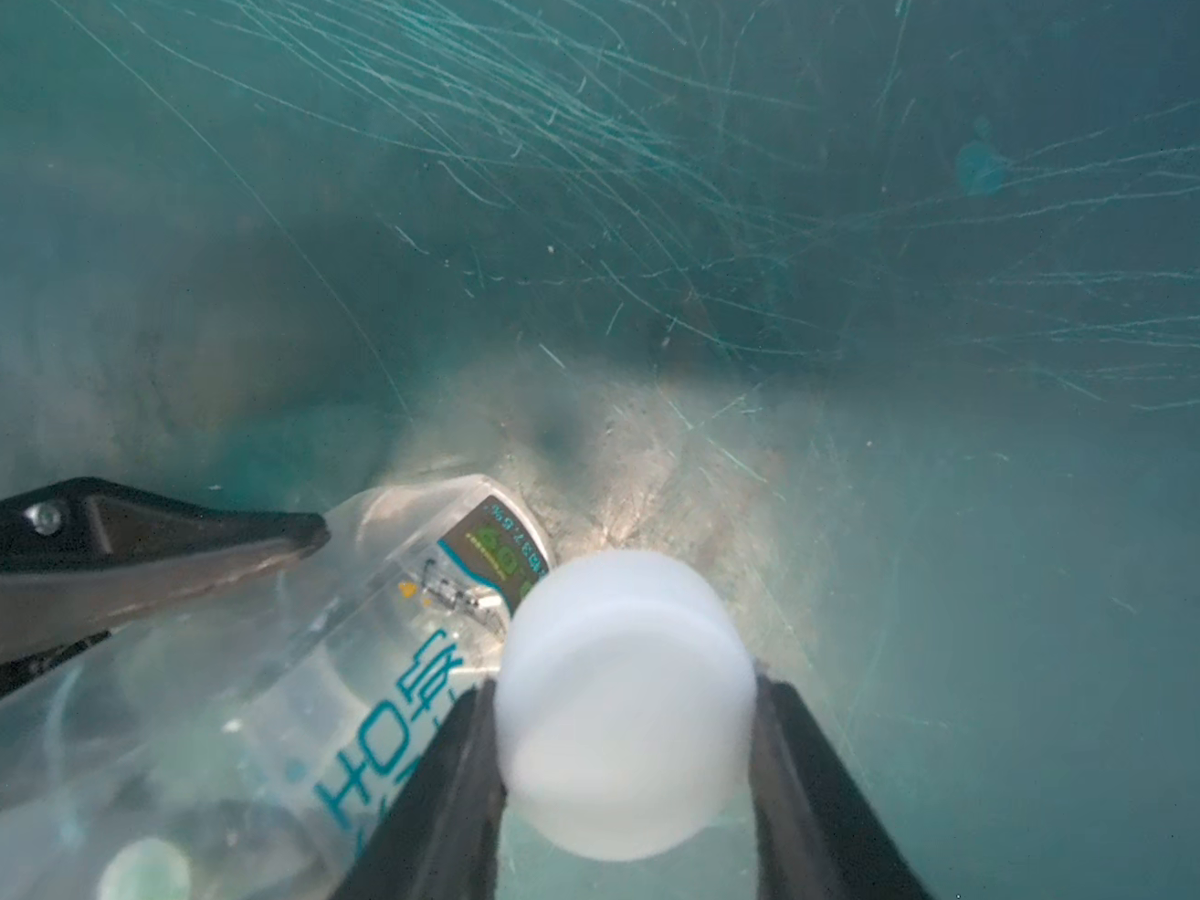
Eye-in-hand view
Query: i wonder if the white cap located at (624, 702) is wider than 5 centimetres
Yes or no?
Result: no
